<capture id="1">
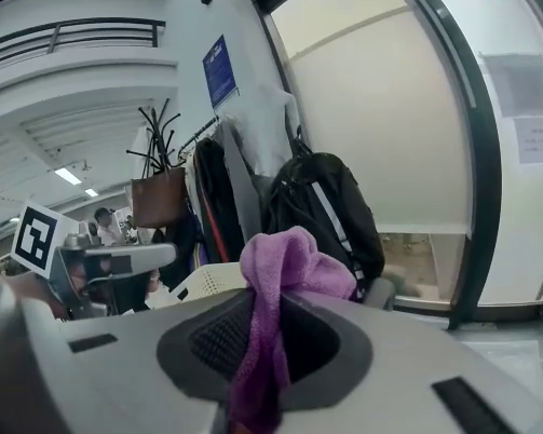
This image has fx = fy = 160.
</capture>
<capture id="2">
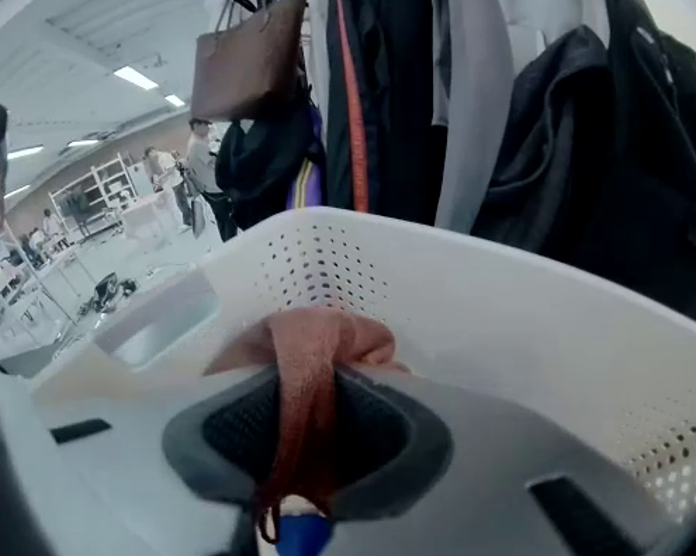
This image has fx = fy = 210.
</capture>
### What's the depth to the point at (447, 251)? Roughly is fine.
0.11m

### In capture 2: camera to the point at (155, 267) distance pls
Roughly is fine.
2.17m

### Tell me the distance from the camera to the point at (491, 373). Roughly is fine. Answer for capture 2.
0.13m

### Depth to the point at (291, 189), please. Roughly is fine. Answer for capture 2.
0.53m

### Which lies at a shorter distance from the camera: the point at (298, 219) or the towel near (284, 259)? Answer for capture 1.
the towel near (284, 259)

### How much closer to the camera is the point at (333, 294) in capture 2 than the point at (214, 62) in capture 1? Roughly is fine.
0.64m

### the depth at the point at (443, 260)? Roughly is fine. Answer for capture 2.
0.11m

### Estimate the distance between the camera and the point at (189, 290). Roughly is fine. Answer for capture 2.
0.10m

